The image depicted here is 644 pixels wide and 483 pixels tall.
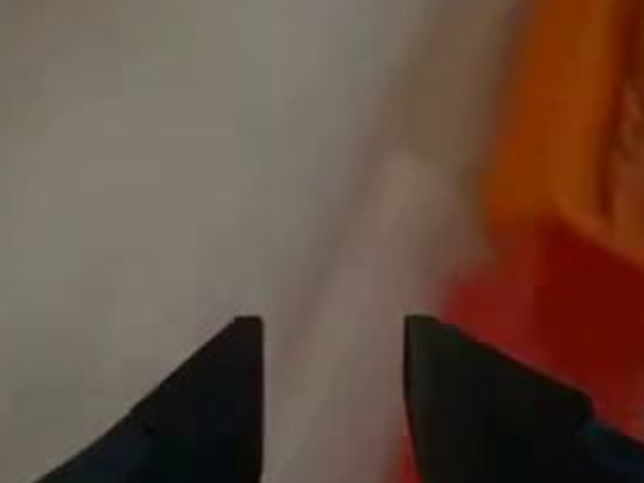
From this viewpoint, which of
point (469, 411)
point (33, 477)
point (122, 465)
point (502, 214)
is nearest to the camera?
point (122, 465)

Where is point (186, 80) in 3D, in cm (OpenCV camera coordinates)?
(-4.5, -5.2, 24.5)

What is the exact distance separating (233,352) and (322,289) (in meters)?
0.16

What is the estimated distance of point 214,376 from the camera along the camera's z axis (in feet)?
0.28

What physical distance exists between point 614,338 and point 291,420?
0.12 m

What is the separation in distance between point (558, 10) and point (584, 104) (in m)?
0.06

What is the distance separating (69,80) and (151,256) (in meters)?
0.06

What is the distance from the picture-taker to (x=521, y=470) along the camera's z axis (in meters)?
0.07

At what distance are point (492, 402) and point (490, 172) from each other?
0.711 ft

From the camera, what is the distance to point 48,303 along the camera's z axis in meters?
0.22

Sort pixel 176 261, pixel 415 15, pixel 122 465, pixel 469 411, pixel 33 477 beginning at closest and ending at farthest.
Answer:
pixel 122 465 → pixel 469 411 → pixel 33 477 → pixel 176 261 → pixel 415 15

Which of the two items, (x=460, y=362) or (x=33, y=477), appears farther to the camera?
(x=33, y=477)

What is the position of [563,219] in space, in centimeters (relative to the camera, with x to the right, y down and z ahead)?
(7.1, -0.7, 23.0)

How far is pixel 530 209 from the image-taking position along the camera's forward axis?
0.24 meters

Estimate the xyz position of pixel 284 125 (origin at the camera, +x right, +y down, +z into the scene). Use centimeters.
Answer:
(-1.3, -3.9, 25.8)

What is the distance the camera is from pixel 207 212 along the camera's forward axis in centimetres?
24.2

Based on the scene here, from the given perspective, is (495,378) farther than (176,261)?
No

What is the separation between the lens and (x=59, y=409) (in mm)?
215

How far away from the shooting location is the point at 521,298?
22.1cm

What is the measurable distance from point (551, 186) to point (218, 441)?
0.617 feet

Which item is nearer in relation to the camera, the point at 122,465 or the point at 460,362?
the point at 122,465

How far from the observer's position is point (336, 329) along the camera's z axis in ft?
0.84

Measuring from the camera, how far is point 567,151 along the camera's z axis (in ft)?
0.77
